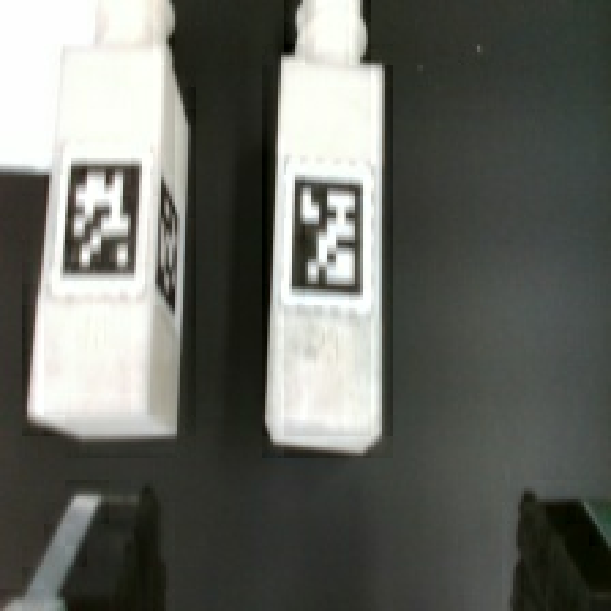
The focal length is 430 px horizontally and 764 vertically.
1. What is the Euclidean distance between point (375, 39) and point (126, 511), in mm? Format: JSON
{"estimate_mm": 131}
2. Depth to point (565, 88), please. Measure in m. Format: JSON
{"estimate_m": 0.166}
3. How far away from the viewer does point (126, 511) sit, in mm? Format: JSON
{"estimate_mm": 76}
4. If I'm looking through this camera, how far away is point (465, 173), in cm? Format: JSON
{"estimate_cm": 15.8}
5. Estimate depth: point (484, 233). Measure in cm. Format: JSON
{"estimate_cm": 15.5}
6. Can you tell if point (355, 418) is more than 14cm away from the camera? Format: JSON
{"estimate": false}
